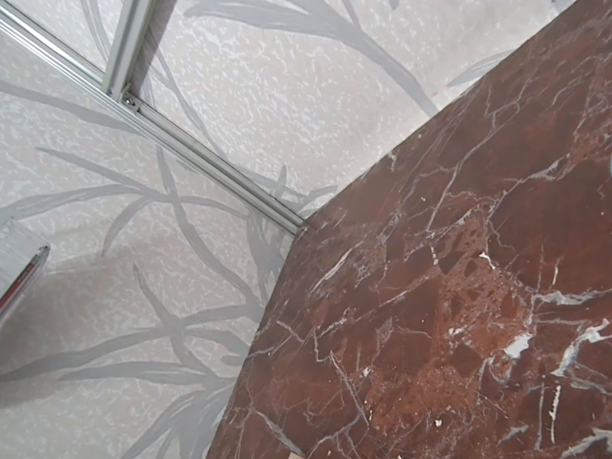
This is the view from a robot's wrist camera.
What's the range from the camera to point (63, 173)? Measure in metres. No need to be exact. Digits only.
0.80
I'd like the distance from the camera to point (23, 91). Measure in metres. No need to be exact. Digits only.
0.82
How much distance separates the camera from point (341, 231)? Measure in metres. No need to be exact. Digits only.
0.70
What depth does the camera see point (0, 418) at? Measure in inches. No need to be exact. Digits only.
25
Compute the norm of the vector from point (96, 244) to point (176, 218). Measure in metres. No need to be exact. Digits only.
0.14
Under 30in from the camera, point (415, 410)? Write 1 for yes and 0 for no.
1
